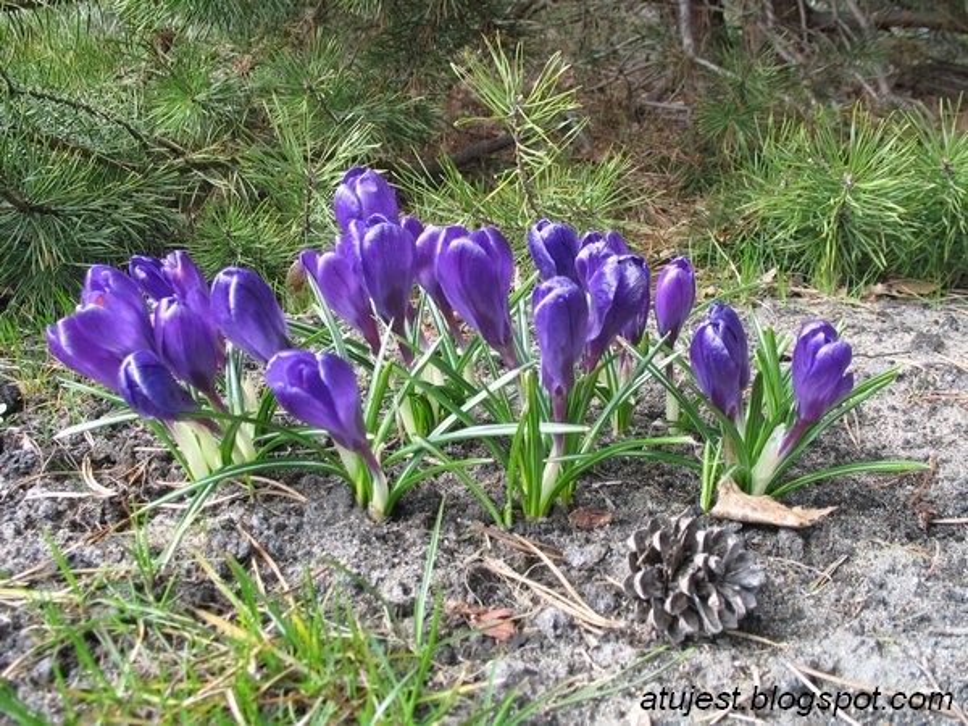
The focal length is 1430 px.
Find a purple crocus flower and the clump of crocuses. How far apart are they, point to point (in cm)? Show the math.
Purple crocus flower: at (559, 336), depth ≈ 54.1 cm
Clump of crocuses: at (454, 368), depth ≈ 61.6 cm
Offset in the image plane ≈ 4.3 cm
Depth offset = 61.6 - 54.1 = 7.5 cm
Total distance = √(offset in the image plane² + depth offset²) = √(4.3² + 7.5²) = 8.6 cm
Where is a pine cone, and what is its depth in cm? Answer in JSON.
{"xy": [691, 578], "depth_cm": 53.1}
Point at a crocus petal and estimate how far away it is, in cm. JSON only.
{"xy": [479, 283], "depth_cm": 55.2}
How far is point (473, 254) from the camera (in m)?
0.55
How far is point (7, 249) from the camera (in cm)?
84.5
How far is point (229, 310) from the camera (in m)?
0.56
